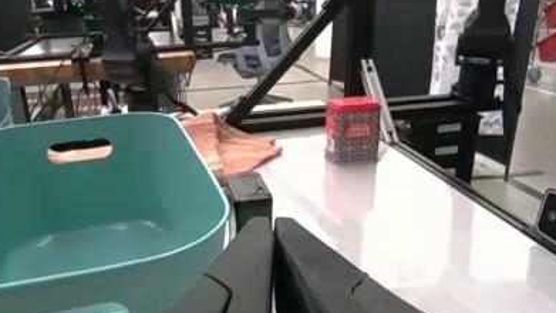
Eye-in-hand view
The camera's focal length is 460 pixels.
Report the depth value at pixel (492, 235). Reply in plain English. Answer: About 46.2 cm.
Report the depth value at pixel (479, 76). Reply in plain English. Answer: About 84.1 cm.
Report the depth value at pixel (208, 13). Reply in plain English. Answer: About 207.9 cm.
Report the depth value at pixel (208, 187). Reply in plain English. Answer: About 32.7 cm.
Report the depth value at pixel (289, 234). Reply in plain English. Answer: About 9.4 cm.
